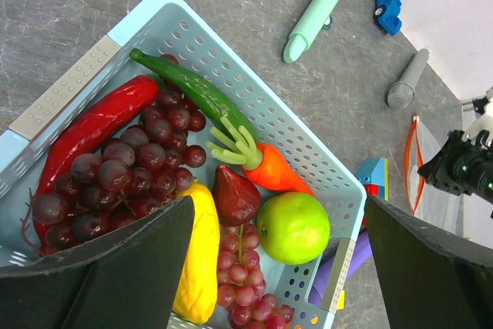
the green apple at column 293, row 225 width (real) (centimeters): 7.3
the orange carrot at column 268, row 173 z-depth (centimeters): 28.7
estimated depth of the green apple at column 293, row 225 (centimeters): 29.2
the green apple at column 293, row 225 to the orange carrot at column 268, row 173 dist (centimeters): 5.8
